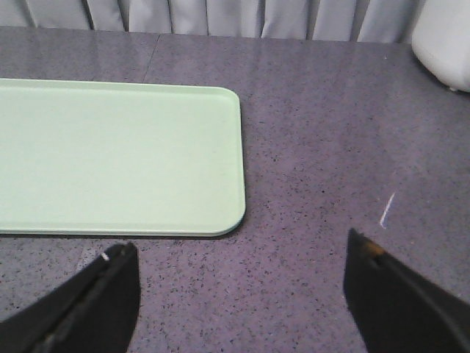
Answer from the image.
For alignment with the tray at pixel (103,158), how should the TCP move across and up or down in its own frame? left by 15.1 cm, then down by 6.3 cm
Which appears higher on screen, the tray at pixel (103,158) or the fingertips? the tray at pixel (103,158)
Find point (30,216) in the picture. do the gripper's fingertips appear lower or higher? lower
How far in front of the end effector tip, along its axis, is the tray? 29.0 cm
